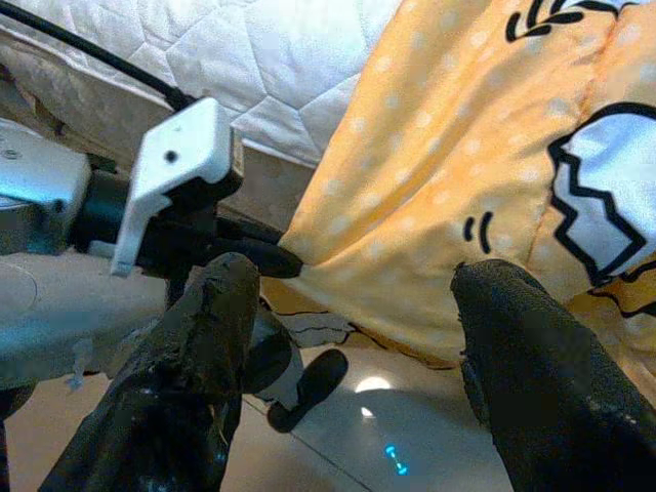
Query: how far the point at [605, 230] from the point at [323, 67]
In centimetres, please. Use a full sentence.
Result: The distance of the point at [605, 230] from the point at [323, 67] is about 24.2 centimetres.
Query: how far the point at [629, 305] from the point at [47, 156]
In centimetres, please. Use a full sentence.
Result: The distance of the point at [629, 305] from the point at [47, 156] is about 32.9 centimetres.
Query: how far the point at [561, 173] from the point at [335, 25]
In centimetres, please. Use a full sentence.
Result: The distance of the point at [561, 173] from the point at [335, 25] is about 22.3 centimetres.
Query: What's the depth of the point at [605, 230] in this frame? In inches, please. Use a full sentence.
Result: From the viewpoint of this photo, the point at [605, 230] is 8.2 inches away.
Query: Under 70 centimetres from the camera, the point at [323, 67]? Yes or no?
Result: yes
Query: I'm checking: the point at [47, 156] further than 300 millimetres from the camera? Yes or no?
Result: no
